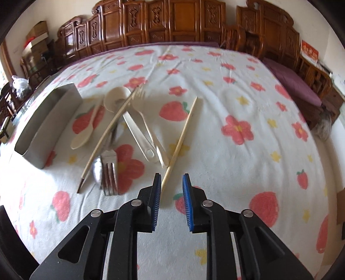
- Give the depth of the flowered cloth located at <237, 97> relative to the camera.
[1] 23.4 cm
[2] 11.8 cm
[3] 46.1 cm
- [1]
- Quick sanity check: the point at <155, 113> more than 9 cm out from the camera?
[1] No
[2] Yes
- [2]
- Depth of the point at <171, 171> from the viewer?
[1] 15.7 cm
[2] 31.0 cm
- [1]
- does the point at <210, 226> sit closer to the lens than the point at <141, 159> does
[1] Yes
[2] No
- [1]
